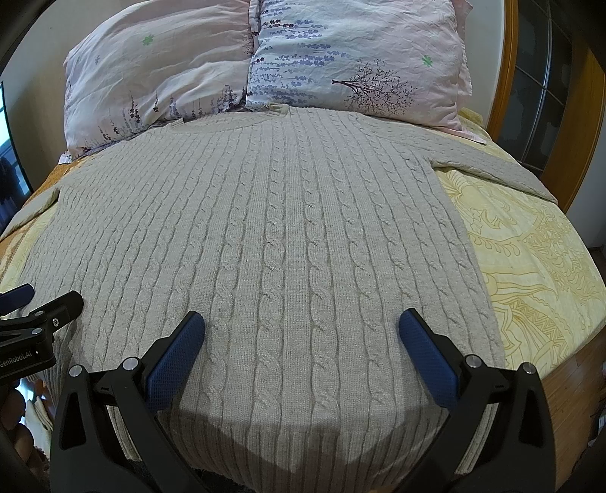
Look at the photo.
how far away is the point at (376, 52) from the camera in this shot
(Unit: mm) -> The depth is 260 millimetres.
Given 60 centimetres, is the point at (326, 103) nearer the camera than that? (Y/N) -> Y
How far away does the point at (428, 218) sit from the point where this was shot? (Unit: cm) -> Its depth is about 15.7 centimetres.
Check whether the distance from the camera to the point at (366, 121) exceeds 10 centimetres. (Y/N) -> Y
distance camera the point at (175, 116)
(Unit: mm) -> Maybe 341 millimetres.
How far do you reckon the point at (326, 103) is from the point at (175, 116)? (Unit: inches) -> roughly 10.9 inches
